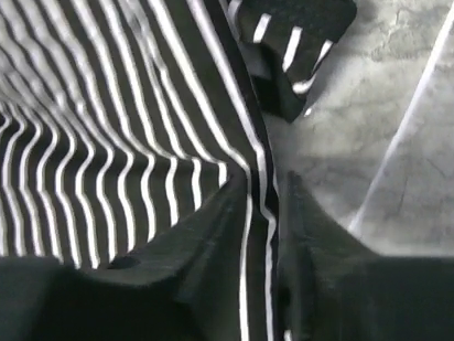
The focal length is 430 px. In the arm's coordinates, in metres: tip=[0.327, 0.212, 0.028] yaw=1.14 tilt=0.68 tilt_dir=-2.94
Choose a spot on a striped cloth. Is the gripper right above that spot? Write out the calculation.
Striped cloth: pixel (79, 44)
Where the gripper would land: (265, 183)
Error right in the picture ~ -0.071 m
Error up in the picture ~ 0.044 m
Picture right, in the arm's axes = (cos(yaw), sin(yaw)) = (cos(1.14), sin(1.14)) = (0.418, 0.909)
Picture up, in the arm's axes = (-sin(yaw), cos(yaw)) = (-0.909, 0.418)
Move = error right * picture right + error up * picture up = -0.071 * (0.418, 0.909) + 0.044 * (-0.909, 0.418) = (-0.070, -0.046) m
Target = tip + move = (0.327, 0.212) + (-0.070, -0.046) = (0.257, 0.166) m
Length of the move = sqrt((-0.070)**2 + (-0.046)**2) = 0.084 m
Lined up (within 0.02 m)? 0.084 >= 0.02, so no
